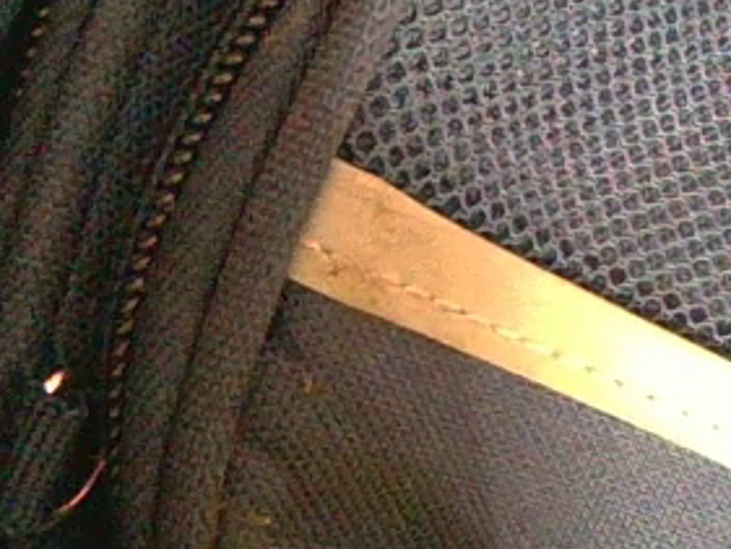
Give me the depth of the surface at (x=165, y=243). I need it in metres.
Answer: ~0.084 m
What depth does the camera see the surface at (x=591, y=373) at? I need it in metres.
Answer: ~0.094 m
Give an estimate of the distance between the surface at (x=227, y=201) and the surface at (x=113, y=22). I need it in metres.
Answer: ~0.016 m
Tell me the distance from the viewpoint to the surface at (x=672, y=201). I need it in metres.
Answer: ~0.091 m
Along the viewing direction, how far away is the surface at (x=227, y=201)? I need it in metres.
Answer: ~0.083 m
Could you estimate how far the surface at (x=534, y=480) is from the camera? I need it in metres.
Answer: ~0.095 m
